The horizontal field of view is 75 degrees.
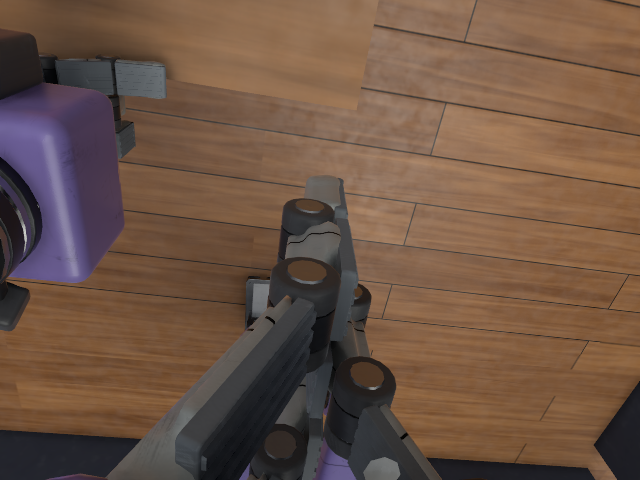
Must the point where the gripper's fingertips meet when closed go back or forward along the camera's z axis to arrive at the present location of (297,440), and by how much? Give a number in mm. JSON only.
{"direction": "back", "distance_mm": 40}

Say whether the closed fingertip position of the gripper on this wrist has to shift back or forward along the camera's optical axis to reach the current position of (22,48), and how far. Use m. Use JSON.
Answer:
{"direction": "forward", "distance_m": 0.022}

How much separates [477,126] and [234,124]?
2.070 ft

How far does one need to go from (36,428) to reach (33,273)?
1.786 m

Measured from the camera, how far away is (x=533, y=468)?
1788mm

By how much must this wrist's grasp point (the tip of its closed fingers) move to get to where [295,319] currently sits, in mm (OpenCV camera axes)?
(-3, -3, -79)

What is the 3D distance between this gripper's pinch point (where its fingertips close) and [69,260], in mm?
117

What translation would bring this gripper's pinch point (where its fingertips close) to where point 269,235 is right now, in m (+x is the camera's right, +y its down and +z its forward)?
(-0.146, -0.030, 1.067)

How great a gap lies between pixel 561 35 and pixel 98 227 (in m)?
1.160

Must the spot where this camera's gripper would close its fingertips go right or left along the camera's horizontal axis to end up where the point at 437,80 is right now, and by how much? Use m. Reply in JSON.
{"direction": "right", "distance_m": 0.292}

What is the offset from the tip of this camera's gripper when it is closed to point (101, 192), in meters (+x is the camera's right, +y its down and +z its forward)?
(-0.103, -0.039, 0.046)

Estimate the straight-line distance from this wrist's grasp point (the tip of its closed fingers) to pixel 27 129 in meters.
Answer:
0.123

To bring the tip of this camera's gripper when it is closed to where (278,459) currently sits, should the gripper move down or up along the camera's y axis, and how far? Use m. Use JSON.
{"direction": "down", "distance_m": 0.039}

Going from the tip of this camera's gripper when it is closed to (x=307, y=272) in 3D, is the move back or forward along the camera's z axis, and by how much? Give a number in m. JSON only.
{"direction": "back", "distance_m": 0.066}

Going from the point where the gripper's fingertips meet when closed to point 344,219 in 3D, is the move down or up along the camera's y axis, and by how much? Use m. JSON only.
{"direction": "up", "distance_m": 0.023}

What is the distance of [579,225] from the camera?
1.254m

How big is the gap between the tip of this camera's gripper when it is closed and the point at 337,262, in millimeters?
54

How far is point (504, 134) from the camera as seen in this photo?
1111 mm

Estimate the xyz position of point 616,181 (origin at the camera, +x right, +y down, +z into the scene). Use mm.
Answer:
(843, -166, 1191)

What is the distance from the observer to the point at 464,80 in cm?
104.1
